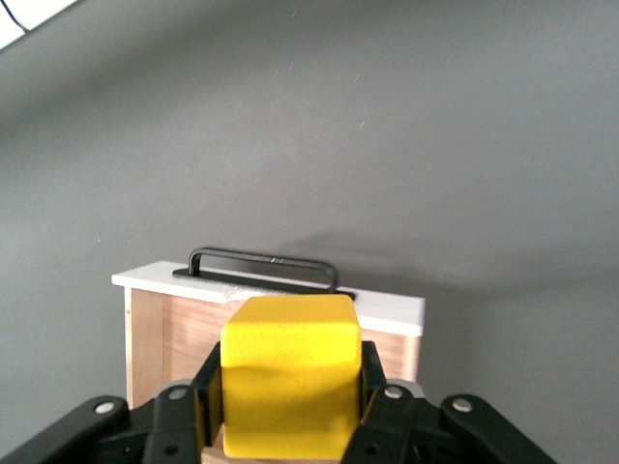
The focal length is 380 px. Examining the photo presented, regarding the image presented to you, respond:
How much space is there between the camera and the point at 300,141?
1.597 ft

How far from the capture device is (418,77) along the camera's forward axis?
432mm

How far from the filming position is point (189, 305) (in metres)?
0.48

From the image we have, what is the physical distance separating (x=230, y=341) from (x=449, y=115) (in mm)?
393

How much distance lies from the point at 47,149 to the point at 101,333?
0.33 metres

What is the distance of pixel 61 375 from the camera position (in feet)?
2.31

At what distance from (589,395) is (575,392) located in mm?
14

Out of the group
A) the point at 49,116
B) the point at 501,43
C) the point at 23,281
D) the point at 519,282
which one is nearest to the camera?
the point at 501,43

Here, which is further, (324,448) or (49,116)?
(49,116)

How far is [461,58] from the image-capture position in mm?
415

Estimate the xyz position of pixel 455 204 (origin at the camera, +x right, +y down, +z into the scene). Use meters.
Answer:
(0.171, -0.035, 0.446)

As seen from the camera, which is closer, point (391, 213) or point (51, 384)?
point (391, 213)

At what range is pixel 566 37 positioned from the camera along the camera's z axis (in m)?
0.38

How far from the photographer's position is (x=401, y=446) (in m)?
0.09

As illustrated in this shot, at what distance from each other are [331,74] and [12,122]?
0.55m

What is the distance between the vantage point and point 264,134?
1.639 ft

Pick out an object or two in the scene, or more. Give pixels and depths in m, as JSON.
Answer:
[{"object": "block", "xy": [290, 372], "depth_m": 0.131}]

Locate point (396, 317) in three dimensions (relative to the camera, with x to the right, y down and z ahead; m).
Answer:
(0.080, 0.080, 0.355)
